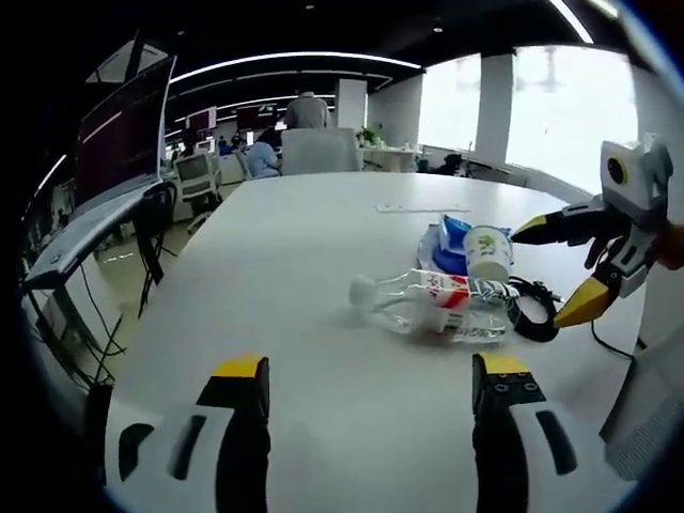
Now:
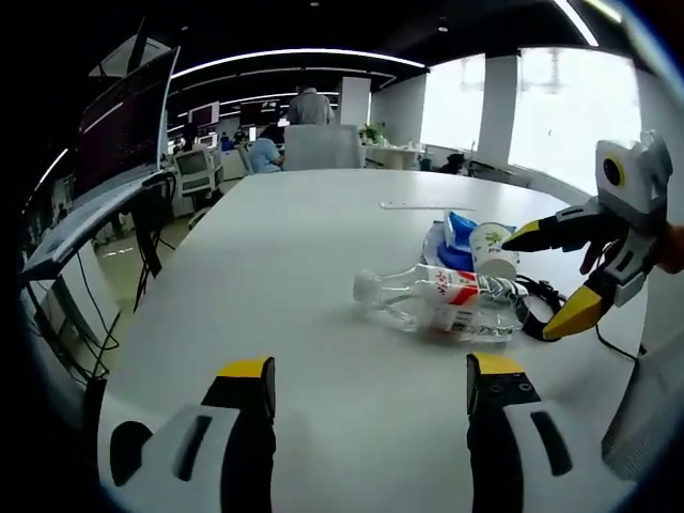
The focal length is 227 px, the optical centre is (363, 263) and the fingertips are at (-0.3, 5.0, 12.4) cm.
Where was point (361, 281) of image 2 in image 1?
[356, 286]
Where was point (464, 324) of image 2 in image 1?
[456, 326]
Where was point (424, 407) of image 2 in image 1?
[419, 406]
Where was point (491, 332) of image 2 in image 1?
[483, 333]
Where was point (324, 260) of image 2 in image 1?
[321, 265]
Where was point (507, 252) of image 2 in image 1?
[500, 254]
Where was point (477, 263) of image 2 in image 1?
[470, 266]
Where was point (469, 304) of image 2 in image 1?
[460, 307]
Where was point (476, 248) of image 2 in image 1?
[469, 251]
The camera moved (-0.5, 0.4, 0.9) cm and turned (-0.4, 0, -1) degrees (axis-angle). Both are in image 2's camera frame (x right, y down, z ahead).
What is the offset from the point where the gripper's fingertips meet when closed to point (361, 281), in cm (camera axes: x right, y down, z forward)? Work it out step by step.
Same point in image 1: (356, 286)
Lens distortion: small
Without the rotation = (356, 286) rotated by (0.4, 0, 1) degrees = (356, 284)
Parallax in x = 356 - 361 = -5 px, too small to triangulate
Estimated depth ≈ 21.0 cm
Right of the camera = (x - centre x) · depth / focal length = (361 - 363) · 21.0 / 227 = -0.2 cm
Down from the camera = (y - centre y) · depth / focal length = (281 - 263) · 21.0 / 227 = 1.7 cm
Offset = (right, down, depth) - fingertips = (-0.2, 1.7, 21.0) - (-0.3, 5.0, 12.4) = (0.1, -3.3, 8.6) cm
Is that point where the fingertips would close? no
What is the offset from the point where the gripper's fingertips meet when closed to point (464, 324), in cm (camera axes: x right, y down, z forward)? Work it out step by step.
Same point in image 1: (456, 326)
Lens distortion: small
Without the rotation = (456, 326) rotated by (0.4, 0, 1) degrees = (455, 326)
Parallax in x = 455 - 464 = -9 px, too small to triangulate
Estimated depth ≈ 18.7 cm
Right of the camera ≈ 9.2 cm
Down from the camera ≈ 5.5 cm
Offset = (right, down, depth) - fingertips = (9.2, 5.5, 18.7) - (-0.3, 5.0, 12.4) = (9.5, 0.5, 6.3) cm
Is that point where the fingertips would close? no
